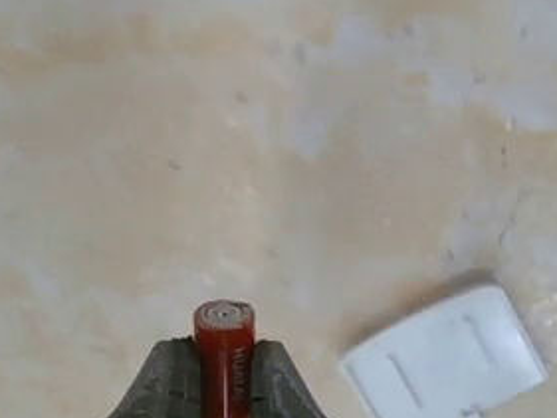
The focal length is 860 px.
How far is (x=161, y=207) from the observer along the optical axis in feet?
0.777

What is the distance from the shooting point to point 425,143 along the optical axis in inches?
8.95

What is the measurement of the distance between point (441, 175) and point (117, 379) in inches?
4.30

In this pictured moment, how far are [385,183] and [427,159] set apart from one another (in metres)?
0.012

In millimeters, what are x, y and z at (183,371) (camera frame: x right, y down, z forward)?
(-14, 23, 122)

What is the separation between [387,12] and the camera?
0.727 ft

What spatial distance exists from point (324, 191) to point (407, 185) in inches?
0.87

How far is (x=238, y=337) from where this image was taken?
13.9 cm

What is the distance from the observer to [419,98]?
0.225 m

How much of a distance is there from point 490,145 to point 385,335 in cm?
5.9

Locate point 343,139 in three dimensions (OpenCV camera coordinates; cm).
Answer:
(1.7, -1.8, 22.9)

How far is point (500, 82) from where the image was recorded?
0.223 meters

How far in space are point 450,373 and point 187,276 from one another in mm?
78

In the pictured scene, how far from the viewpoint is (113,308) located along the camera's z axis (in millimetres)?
244

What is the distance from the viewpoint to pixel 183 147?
0.233m

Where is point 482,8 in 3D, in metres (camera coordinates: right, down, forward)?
(0.051, -0.050, 0.219)

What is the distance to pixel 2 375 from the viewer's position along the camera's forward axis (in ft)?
0.825

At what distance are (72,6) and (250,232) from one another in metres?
0.077
